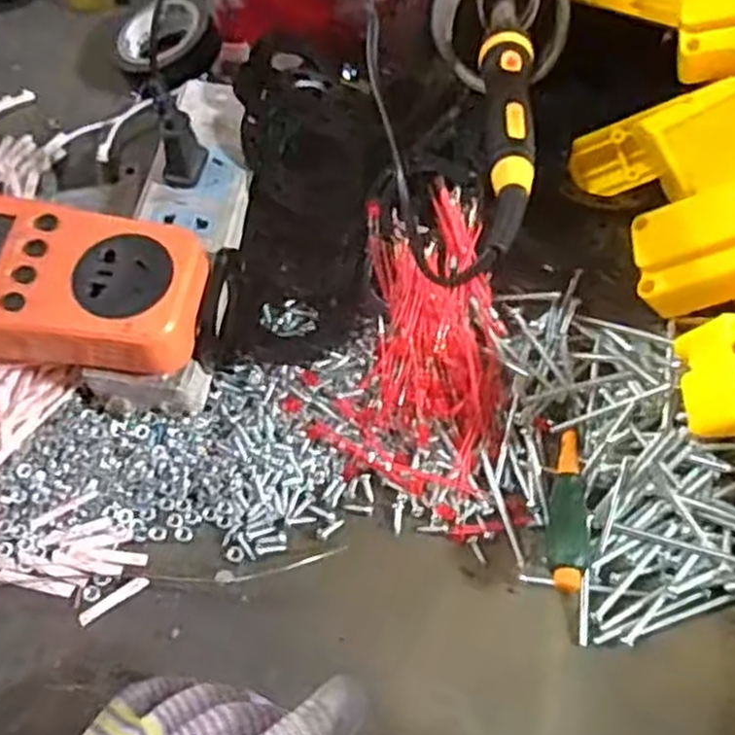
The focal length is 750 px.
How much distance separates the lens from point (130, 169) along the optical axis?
0.420m

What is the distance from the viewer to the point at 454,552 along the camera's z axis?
33.8 cm

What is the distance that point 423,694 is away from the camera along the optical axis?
30.8cm

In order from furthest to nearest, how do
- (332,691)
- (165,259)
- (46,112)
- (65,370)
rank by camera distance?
(46,112) → (65,370) → (165,259) → (332,691)

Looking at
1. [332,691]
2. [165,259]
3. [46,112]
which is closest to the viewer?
[332,691]

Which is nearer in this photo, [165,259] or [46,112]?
[165,259]

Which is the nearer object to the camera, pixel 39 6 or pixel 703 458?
pixel 703 458

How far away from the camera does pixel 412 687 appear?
0.309 metres

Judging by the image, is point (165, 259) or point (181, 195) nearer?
point (165, 259)

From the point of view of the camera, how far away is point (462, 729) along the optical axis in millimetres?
301

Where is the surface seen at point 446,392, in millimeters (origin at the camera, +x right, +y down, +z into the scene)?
(37, 12, 348)

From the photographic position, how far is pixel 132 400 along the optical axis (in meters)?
0.354

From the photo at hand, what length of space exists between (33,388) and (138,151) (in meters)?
0.153

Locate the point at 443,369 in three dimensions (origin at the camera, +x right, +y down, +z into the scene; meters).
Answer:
(0.036, 0.002, 0.348)

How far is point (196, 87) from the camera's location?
0.418 meters

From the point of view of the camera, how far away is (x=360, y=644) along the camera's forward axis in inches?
12.51

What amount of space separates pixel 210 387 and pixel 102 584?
103 mm

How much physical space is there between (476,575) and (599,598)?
5.4 cm

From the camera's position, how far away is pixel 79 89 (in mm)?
462

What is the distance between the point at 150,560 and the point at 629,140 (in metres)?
0.314

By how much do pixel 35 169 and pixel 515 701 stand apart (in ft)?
1.207

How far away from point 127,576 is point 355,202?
208 millimetres

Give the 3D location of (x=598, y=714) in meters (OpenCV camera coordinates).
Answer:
(0.096, 0.145, 0.303)
